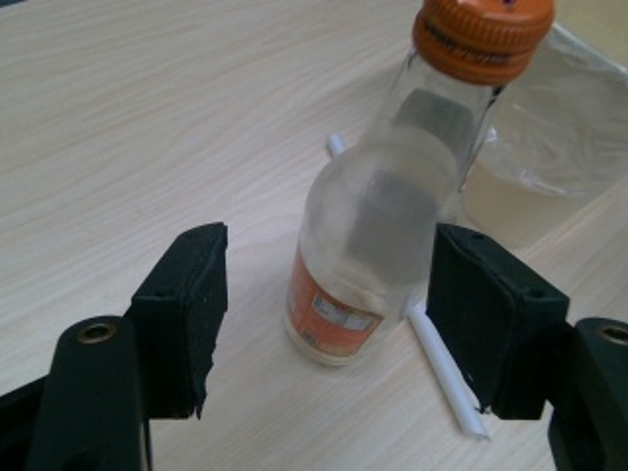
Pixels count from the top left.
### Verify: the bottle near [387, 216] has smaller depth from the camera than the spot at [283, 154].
yes

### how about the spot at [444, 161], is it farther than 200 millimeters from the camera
no

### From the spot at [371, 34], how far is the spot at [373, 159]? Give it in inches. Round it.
They're about 14 inches apart.

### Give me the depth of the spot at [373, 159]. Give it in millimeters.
Depth: 137 millimeters.

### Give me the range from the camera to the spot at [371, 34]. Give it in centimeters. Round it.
43 centimeters from the camera.

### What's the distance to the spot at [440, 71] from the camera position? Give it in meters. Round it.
0.10 meters, roughly.

